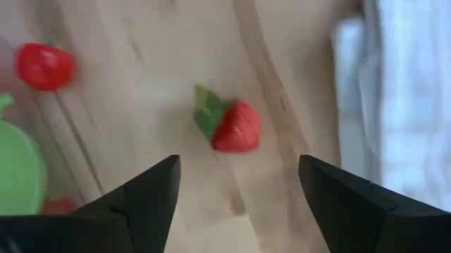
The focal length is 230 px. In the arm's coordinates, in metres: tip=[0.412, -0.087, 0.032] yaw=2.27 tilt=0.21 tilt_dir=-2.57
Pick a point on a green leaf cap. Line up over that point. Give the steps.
Green leaf cap: at (209, 118)
Going straight down, the gripper lands at: (242, 153)
Offset right in the image ~ -0.019 m
Offset up in the image ~ 0.018 m
Image right, in the arm's axes = (cos(yaw), sin(yaw)) = (cos(2.27), sin(2.27)) = (-0.644, 0.765)
Image up, in the arm's axes = (-sin(yaw), cos(yaw)) = (-0.765, -0.644)
Move = offset right * image right + offset up * image up = -0.019 * (-0.644, 0.765) + 0.018 * (-0.765, -0.644) = (-0.002, -0.026) m
Goal = tip + move = (0.412, -0.087) + (-0.002, -0.026) = (0.410, -0.113) m
Distance to move = sqrt((-0.002)**2 + (-0.026)**2) = 0.026 m
Already lined up (within 0.02 m)? 0.026 >= 0.02, so no
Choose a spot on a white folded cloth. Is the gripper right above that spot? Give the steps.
White folded cloth: at (402, 91)
Going straight down, the gripper lands at: (242, 153)
Offset right in the image ~ 0.086 m
Offset up in the image ~ 0.034 m
Image right, in the arm's axes = (cos(yaw), sin(yaw)) = (cos(2.27), sin(2.27)) = (-0.644, 0.765)
Image up, in the arm's axes = (-sin(yaw), cos(yaw)) = (-0.765, -0.644)
Move = offset right * image right + offset up * image up = 0.086 * (-0.644, 0.765) + 0.034 * (-0.765, -0.644) = (-0.081, 0.044) m
Goal = tip + move = (0.412, -0.087) + (-0.081, 0.044) = (0.331, -0.043) m
Distance to move = sqrt((-0.081)**2 + 0.044**2) = 0.092 m
Lined up (within 0.02 m)? 0.092 >= 0.02, so no
